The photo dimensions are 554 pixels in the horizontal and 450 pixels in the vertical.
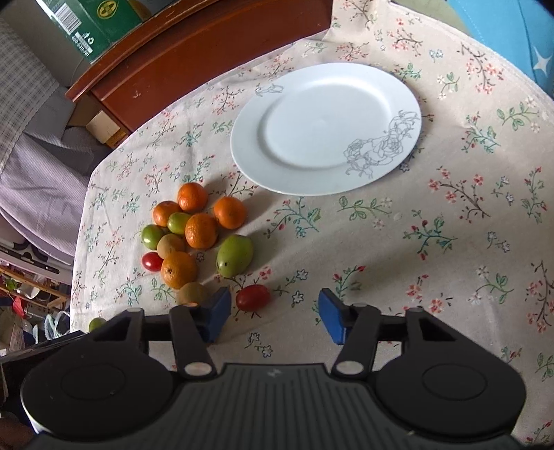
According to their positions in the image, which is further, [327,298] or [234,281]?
[234,281]

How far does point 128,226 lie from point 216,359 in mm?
220

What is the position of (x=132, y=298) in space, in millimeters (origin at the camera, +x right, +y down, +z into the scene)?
(-158, 74, 252)

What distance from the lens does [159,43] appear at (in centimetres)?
27.4

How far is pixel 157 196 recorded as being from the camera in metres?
0.30

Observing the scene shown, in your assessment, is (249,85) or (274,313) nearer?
(274,313)

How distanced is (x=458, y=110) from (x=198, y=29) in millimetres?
354

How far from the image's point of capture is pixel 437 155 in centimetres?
19.0

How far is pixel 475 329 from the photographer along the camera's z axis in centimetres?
12.7

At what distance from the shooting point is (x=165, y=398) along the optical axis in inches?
1.72

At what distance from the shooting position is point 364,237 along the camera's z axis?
0.19 metres

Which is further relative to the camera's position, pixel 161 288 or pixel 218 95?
pixel 218 95

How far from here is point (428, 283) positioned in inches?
6.13

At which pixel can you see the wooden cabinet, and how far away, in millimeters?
(194,62), 324 millimeters

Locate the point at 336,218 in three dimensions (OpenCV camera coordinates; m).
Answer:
(0.051, -0.012, 0.206)

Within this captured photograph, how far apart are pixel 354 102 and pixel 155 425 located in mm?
299

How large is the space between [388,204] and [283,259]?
9.7cm

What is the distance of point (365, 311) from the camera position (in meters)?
0.09
